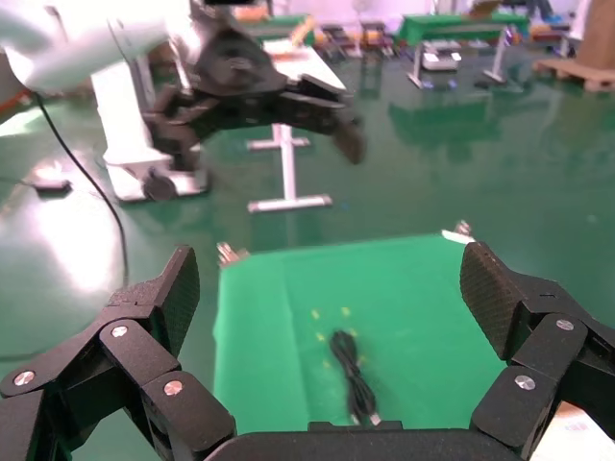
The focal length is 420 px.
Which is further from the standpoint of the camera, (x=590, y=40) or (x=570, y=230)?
(x=590, y=40)

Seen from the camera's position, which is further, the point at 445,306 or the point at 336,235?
the point at 336,235

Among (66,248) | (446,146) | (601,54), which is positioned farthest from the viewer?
(601,54)

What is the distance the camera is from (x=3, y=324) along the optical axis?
0.808 meters

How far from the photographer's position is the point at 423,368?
68.3 centimetres

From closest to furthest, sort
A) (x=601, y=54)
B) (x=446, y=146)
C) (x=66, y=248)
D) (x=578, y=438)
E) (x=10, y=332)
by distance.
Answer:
1. (x=578, y=438)
2. (x=10, y=332)
3. (x=66, y=248)
4. (x=446, y=146)
5. (x=601, y=54)

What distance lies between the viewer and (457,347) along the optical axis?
28.18 inches

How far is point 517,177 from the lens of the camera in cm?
126.2

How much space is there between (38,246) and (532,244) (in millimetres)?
1192

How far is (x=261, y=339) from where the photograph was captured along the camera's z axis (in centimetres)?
74.0

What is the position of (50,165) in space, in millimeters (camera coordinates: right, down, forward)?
(-883, -222, 1421)

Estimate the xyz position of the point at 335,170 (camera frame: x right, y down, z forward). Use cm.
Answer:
(8.9, -18.9, 133.1)

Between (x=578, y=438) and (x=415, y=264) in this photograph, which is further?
(x=415, y=264)

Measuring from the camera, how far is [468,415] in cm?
61.5

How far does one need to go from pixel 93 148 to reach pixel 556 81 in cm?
216.7

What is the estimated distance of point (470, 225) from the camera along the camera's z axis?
105.1 cm

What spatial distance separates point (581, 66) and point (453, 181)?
1.587 metres

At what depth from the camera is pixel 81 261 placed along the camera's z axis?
0.966 m

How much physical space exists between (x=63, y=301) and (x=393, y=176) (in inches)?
36.97

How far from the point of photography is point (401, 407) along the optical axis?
0.626 m

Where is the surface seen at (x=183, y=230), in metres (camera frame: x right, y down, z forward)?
(-0.317, 0.002, 1.063)

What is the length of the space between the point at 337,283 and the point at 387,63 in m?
1.997

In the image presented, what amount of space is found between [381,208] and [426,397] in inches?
22.89
